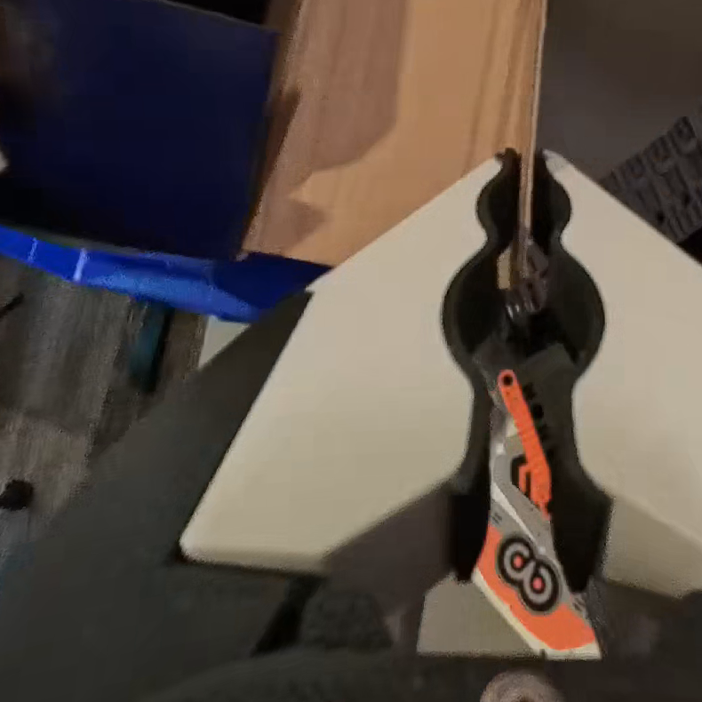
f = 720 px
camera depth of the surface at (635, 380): 8 centimetres.
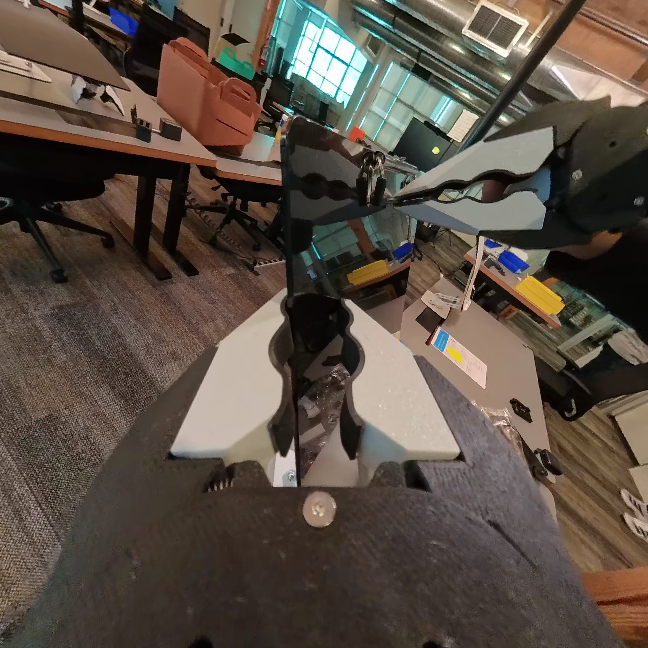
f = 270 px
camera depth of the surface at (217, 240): 221 centimetres.
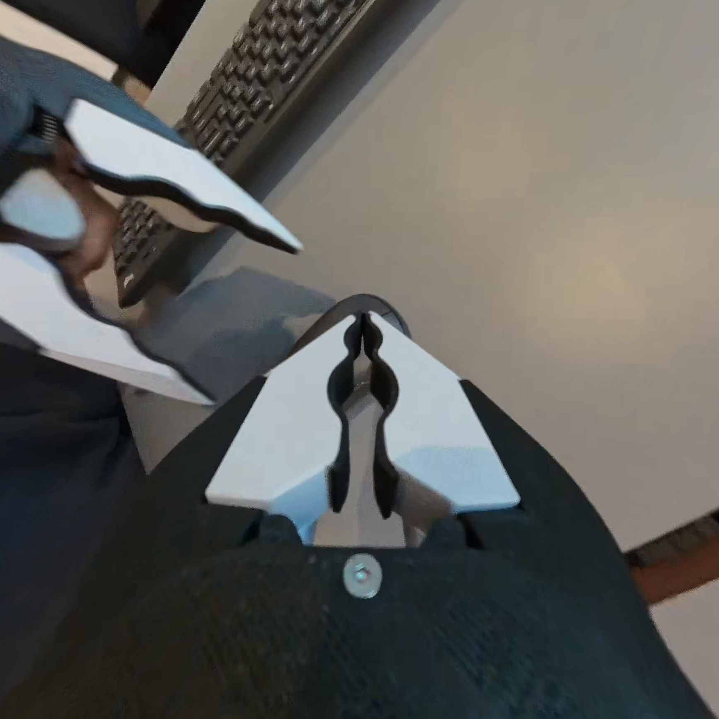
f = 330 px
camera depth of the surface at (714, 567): 14 centimetres.
